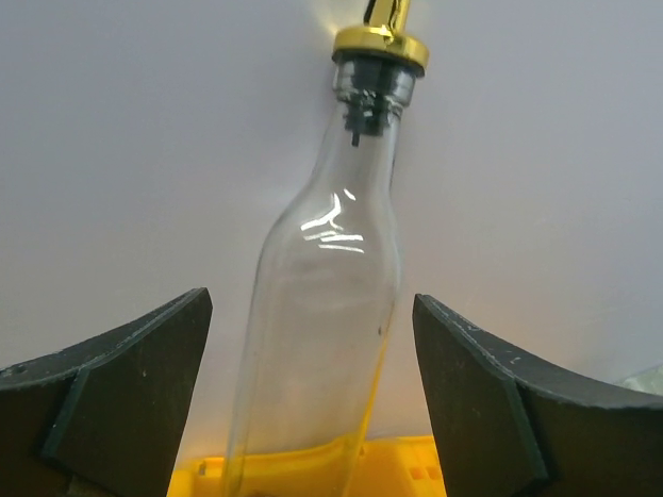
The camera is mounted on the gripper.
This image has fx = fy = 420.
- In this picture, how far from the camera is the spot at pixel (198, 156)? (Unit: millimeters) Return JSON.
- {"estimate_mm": 152}
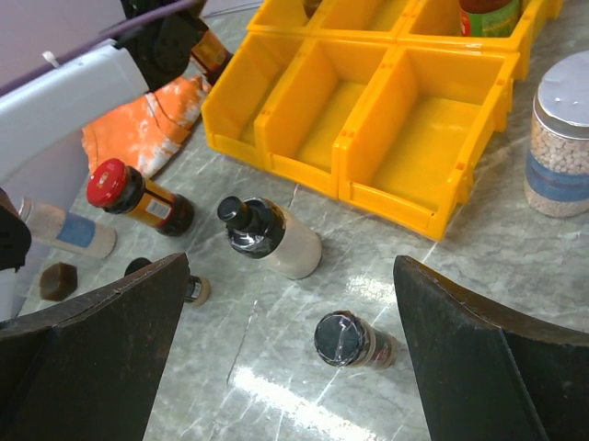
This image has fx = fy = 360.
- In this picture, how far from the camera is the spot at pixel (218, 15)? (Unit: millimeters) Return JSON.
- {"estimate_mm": 735}
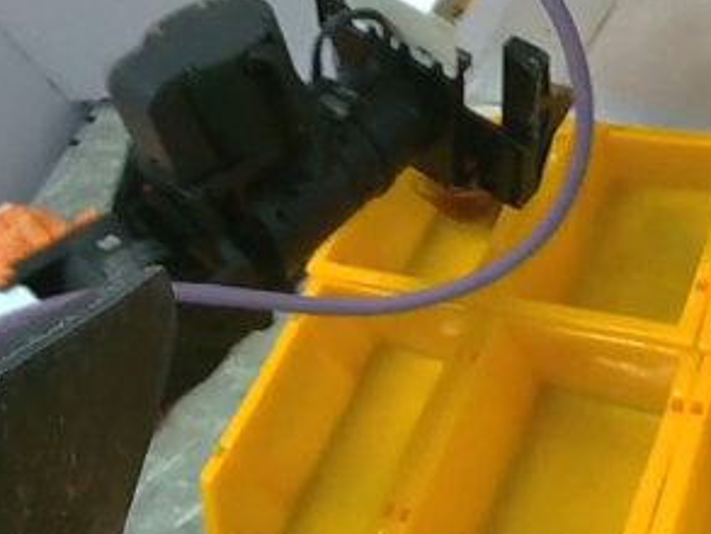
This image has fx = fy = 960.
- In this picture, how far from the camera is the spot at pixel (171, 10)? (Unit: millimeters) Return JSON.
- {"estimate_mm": 796}
